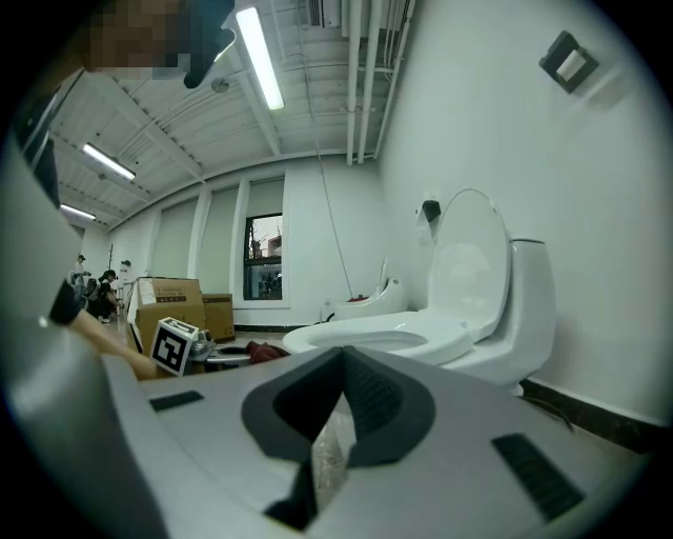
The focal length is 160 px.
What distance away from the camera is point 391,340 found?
1.517 ft

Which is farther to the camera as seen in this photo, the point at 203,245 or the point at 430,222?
the point at 203,245

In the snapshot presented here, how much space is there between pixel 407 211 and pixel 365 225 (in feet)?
2.512

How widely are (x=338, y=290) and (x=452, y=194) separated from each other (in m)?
1.664

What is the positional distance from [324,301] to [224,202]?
2.593 meters

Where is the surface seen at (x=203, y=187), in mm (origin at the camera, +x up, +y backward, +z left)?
(1580, -2345, 2748)

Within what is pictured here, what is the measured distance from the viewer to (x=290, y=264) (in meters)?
2.176

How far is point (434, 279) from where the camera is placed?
1.842ft

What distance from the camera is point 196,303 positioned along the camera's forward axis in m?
1.112

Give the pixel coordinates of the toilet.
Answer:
[421, 338]

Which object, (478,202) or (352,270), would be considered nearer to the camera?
(478,202)

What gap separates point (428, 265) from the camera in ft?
4.014

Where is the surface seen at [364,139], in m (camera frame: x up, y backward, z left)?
(1.778, -1.842, -0.297)

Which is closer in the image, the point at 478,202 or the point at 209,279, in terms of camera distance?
the point at 478,202

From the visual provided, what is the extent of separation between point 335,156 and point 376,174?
0.778 meters

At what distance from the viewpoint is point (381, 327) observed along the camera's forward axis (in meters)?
0.492

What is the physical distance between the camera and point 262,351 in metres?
0.221

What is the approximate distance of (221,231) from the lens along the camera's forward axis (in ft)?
7.737
